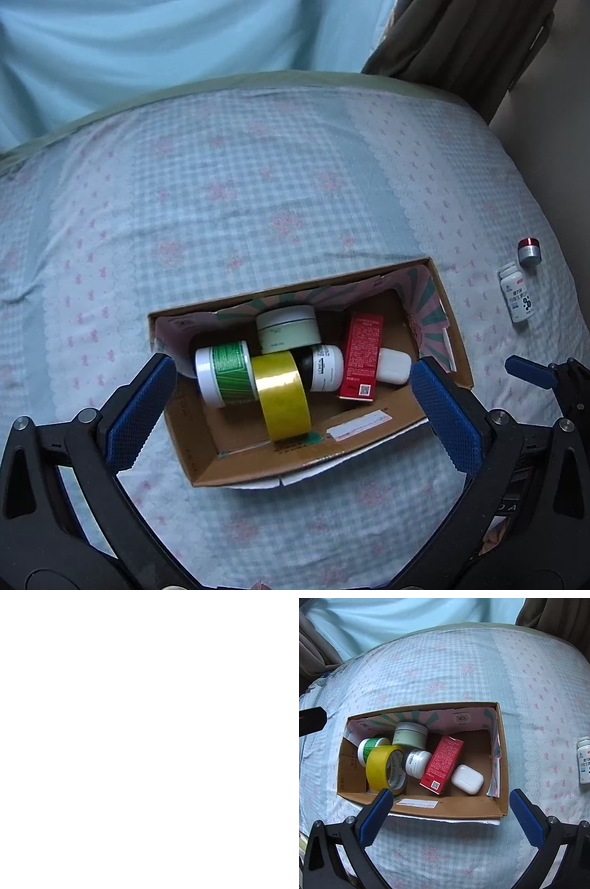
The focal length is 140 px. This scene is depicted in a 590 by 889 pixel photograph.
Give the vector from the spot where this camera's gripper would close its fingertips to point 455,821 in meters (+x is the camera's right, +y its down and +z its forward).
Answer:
(0.006, 0.053, 0.025)

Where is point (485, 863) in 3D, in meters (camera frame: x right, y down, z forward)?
(0.079, 0.240, 0.187)

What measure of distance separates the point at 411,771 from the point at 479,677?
0.27 m

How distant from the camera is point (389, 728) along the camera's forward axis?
0.28 m

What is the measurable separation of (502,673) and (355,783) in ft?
1.45

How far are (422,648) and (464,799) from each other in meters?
0.48

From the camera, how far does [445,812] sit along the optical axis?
16.7cm

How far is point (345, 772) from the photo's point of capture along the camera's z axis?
0.23 meters

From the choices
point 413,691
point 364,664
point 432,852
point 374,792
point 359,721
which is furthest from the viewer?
point 364,664

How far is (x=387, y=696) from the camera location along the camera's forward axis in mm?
358

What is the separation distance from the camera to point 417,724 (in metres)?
0.25

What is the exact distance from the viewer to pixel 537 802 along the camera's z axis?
8.17 inches

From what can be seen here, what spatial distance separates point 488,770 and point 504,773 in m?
0.09

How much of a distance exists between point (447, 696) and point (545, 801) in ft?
1.04

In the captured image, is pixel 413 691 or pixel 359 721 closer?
pixel 359 721

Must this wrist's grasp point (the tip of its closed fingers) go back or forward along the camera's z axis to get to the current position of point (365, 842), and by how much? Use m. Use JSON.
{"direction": "back", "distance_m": 0.072}

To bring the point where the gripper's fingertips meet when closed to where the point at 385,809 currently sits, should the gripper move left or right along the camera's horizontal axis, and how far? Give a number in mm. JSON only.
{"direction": "left", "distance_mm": 53}

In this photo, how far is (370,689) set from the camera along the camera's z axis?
1.275ft

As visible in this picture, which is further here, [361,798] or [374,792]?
[374,792]

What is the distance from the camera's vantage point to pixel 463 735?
0.892ft

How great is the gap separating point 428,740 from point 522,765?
0.650 ft

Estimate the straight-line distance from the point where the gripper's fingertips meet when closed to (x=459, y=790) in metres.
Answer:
0.12

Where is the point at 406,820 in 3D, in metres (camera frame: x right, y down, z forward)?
(-0.083, 0.159, 0.249)

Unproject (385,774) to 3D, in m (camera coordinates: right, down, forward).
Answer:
(-0.094, 0.048, 0.201)

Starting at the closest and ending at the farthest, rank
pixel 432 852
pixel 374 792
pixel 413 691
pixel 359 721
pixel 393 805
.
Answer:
pixel 393 805, pixel 432 852, pixel 359 721, pixel 374 792, pixel 413 691

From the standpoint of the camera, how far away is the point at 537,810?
6.9 cm

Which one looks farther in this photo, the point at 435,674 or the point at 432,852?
the point at 435,674
